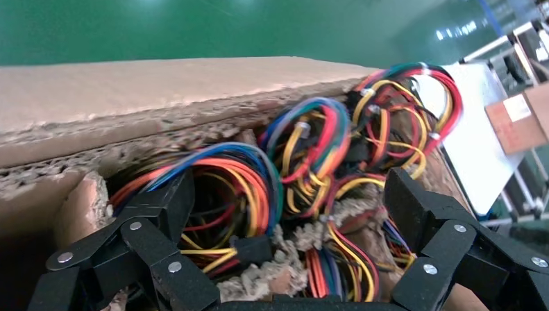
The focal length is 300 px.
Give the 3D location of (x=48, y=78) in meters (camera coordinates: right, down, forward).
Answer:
(-0.122, -0.041, 0.161)

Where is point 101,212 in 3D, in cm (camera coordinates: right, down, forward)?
(-7.0, 2.3, 12.2)

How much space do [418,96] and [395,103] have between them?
0.096ft

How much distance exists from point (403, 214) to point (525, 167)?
240.6cm

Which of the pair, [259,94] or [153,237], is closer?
[153,237]

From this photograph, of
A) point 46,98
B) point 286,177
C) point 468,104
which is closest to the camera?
point 46,98

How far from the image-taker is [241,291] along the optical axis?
0.143 metres

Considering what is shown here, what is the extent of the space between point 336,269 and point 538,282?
111 mm

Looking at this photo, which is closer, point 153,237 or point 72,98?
point 153,237

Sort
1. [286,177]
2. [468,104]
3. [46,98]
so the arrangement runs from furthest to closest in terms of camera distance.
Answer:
1. [468,104]
2. [286,177]
3. [46,98]

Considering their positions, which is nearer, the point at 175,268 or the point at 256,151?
the point at 175,268

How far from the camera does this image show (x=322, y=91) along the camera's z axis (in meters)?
0.213

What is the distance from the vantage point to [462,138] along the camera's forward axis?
1.226m

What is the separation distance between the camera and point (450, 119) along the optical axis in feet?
0.920

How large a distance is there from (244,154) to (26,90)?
0.340 ft

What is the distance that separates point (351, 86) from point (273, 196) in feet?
0.410

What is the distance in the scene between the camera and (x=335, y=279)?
0.585 ft

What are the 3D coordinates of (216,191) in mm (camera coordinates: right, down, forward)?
(-32, 20, 169)

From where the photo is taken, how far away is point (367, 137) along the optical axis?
232mm

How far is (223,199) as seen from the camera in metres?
0.169

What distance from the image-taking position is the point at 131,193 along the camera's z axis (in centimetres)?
14.5

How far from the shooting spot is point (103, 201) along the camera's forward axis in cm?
12.4

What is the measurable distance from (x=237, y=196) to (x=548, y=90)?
1.746 m
